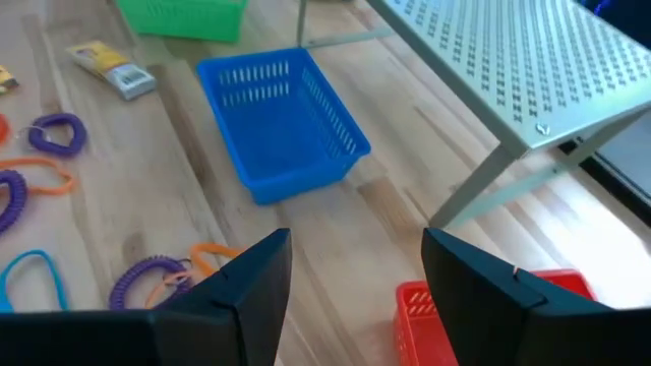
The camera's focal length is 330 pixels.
Q: Because of the red basket at (x=425, y=328), which side of the frame is the safe lane, left or right?
A: left
Q: Which side of the purple coil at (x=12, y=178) would you tap to send it toward the middle of the picture, left or right?
A: left
